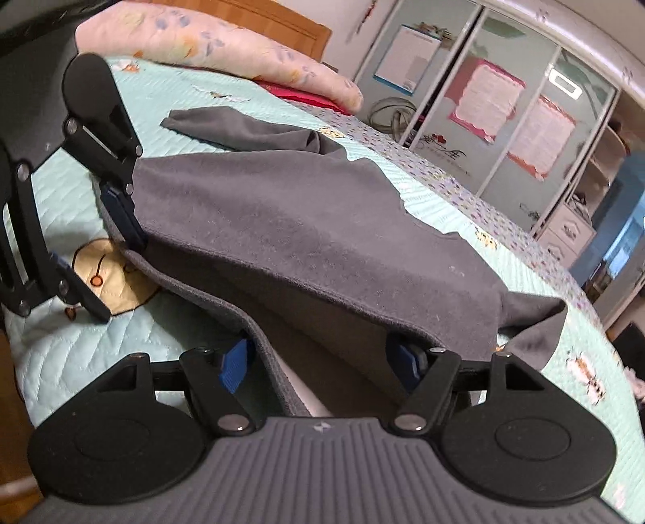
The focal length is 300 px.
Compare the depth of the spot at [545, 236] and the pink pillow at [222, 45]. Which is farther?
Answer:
The spot at [545, 236] is deeper.
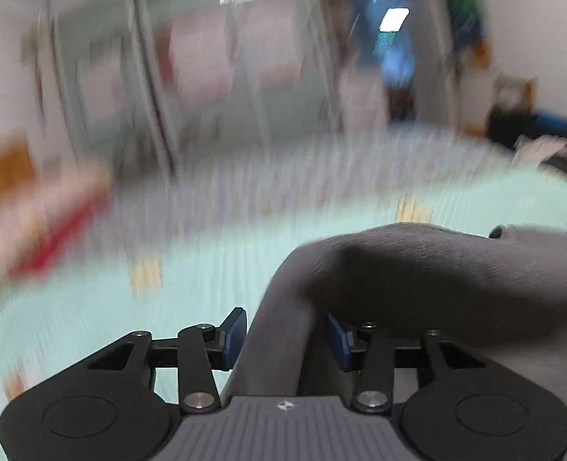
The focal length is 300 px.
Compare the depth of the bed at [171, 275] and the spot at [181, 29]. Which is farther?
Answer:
The spot at [181, 29] is deeper.
